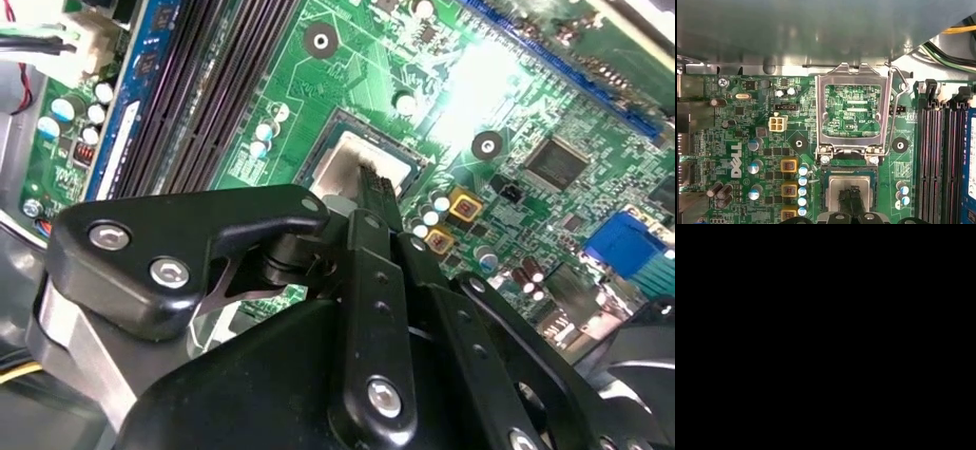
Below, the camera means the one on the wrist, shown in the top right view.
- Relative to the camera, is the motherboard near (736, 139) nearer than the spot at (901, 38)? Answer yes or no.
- No.
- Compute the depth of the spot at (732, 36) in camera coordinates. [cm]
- Close to 9.6 cm.
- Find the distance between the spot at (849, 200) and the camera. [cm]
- Looks like 14.6 cm.
